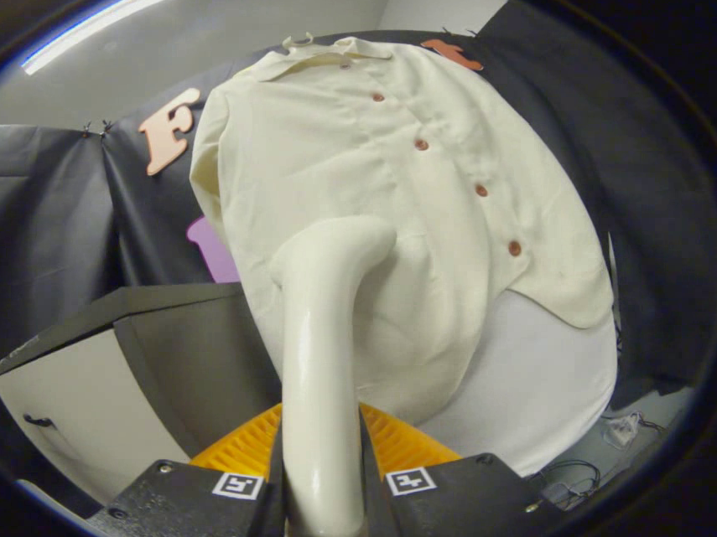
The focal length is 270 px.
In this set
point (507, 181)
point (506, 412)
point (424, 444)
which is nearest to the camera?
point (424, 444)

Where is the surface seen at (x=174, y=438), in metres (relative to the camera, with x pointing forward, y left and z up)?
(0.101, 0.103, -0.111)

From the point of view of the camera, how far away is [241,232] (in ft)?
0.83

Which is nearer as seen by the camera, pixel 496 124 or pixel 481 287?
pixel 481 287

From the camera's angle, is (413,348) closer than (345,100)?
Yes

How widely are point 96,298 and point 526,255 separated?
84.4 cm

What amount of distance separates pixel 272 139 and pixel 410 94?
19.1 centimetres

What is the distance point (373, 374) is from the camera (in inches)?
8.76

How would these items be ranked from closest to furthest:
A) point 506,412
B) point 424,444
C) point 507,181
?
point 424,444, point 506,412, point 507,181

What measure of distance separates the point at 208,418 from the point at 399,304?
0.586ft

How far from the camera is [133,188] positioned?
613 mm

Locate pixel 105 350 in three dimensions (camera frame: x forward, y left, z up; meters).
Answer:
(0.099, 0.142, -0.051)

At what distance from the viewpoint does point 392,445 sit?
3.57 inches

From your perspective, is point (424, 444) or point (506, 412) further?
point (506, 412)

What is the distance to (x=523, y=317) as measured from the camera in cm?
23.5

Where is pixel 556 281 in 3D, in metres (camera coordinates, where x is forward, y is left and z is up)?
(0.233, -0.209, -0.009)

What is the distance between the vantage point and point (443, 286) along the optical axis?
0.24 metres

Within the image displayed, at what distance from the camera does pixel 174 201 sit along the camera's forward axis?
2.035ft

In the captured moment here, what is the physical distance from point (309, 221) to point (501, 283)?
0.655 ft

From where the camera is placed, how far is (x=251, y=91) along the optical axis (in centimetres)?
28.0

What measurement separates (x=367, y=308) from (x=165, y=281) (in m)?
0.68

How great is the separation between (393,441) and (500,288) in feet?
0.68

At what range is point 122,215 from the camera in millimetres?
585
